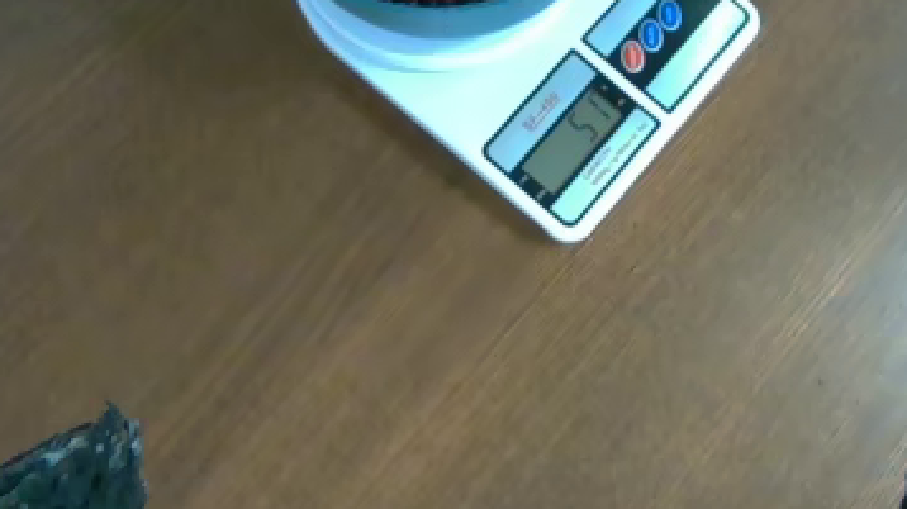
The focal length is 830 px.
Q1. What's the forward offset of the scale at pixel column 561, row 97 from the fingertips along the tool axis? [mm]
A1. 299 millimetres.

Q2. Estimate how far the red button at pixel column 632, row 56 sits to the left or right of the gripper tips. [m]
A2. Right by 0.046 metres.

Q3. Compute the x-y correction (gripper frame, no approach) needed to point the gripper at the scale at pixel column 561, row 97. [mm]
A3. Right by 12 millimetres, down by 62 millimetres.

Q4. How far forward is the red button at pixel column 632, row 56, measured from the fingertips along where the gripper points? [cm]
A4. 31.4 centimetres.

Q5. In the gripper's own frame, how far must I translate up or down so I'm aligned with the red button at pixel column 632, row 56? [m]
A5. Down by 0.046 metres.

